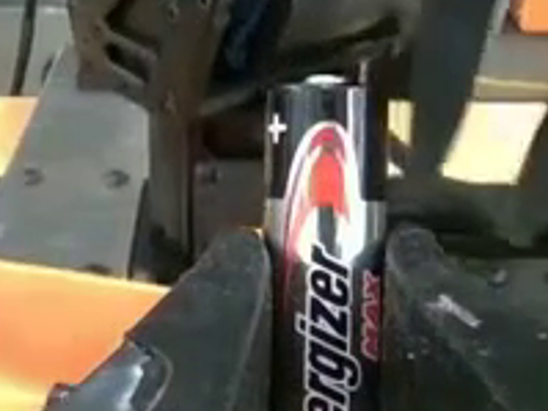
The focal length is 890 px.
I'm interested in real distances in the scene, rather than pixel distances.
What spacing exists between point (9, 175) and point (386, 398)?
231mm

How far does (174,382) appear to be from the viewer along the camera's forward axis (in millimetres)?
68

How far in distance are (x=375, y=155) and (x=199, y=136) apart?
0.131m

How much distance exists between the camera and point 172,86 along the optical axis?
211mm

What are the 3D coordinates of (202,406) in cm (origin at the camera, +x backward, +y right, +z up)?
(-6.5, -0.5, -1.4)

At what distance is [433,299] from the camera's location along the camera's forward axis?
0.084 m

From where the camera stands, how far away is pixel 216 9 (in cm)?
19.1

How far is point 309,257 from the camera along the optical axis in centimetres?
9.9

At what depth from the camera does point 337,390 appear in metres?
0.098

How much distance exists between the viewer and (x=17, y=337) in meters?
0.242

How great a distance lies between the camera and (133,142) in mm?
324

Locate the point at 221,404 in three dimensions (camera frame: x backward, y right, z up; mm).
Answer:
(-65, -4, -14)

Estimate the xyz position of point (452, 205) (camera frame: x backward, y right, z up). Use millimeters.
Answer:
(-298, 58, 1)

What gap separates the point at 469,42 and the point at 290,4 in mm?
66

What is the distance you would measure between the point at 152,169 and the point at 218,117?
31 millimetres

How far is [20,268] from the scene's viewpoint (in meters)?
0.236
